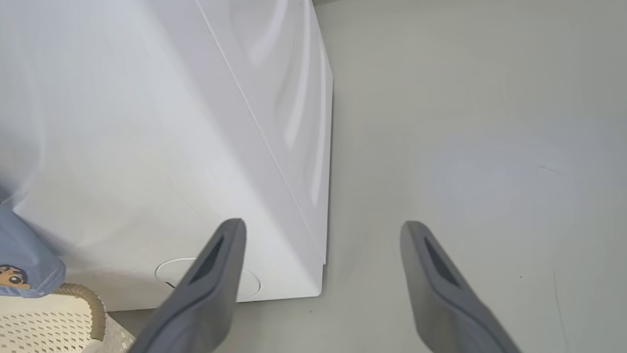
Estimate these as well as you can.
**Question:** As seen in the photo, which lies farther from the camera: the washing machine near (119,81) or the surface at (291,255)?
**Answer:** Looks like the surface at (291,255).

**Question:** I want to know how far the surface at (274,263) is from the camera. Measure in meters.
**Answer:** Depth: 0.351 m.

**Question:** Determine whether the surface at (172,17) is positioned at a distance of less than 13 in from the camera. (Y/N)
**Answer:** Y.

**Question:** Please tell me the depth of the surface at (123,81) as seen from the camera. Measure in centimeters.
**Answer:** Close to 20.5 cm.

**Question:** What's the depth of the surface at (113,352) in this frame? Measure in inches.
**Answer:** Maybe 13.8 in.

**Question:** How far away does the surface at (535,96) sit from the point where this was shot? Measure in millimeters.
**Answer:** 515 mm, roughly.

